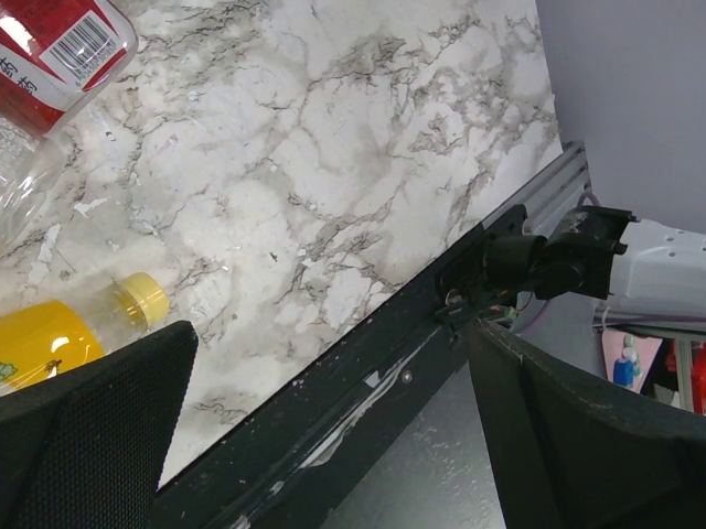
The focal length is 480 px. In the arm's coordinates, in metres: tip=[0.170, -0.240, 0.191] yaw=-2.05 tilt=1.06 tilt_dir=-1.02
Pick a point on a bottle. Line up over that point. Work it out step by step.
Bottle: at (57, 335)
Where the gripper would land: (148, 297)
Error right in the image ~ -0.046 m
Error up in the image ~ -0.014 m
Image right, in the arm's axes = (cos(yaw), sin(yaw)) = (cos(-2.05), sin(-2.05)) = (-0.461, -0.887)
Image up, in the arm's axes = (-sin(yaw), cos(yaw)) = (0.887, -0.461)
Move = error right * image right + error up * image up = -0.046 * (-0.461, -0.887) + (-0.014) * (0.887, -0.461) = (0.009, 0.047) m
New position = tip + move = (0.170, -0.240) + (0.009, 0.047) = (0.179, -0.193) m
Length of the move = sqrt(0.009**2 + 0.047**2) = 0.048 m
Lined up to begin with (within 0.02 m)? 0.048 >= 0.02, so no
